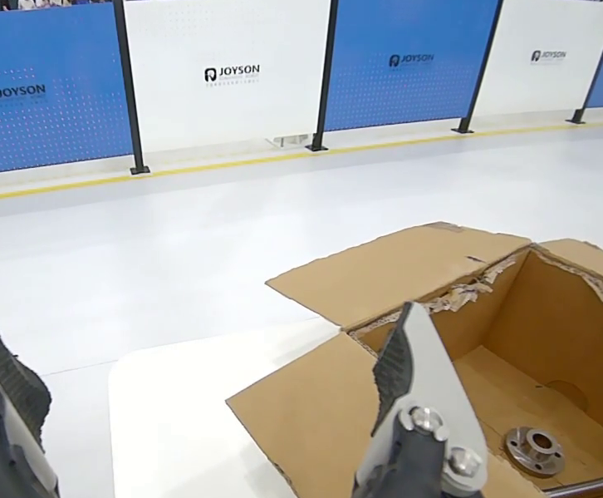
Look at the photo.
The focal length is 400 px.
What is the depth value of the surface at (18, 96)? about 7.1ft
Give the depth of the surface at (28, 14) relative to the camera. about 6.7ft
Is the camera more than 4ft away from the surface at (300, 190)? yes
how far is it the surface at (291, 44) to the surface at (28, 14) about 5.4ft
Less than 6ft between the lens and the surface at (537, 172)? no
